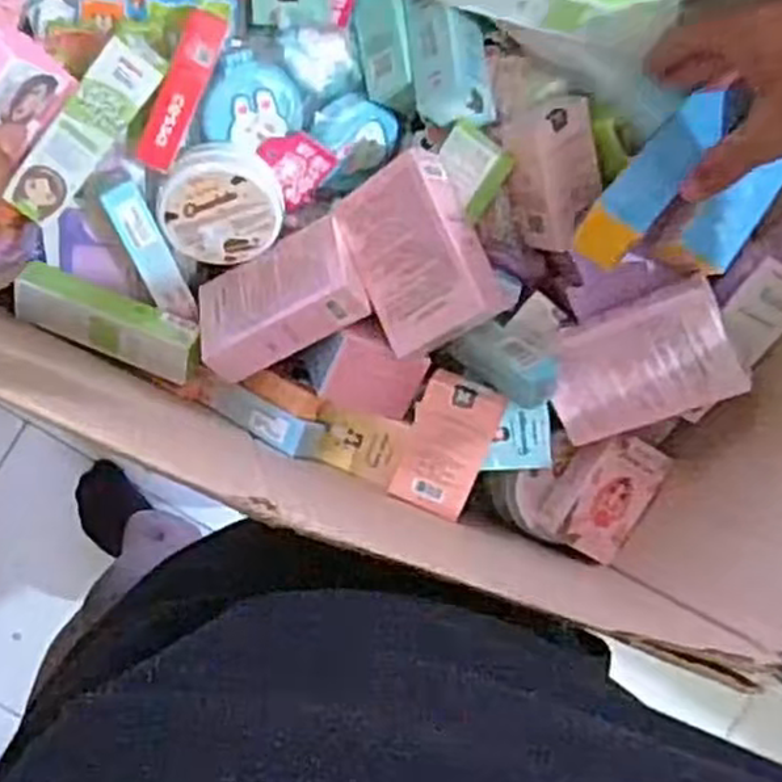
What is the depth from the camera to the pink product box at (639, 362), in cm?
54.3
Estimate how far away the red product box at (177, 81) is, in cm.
54.2
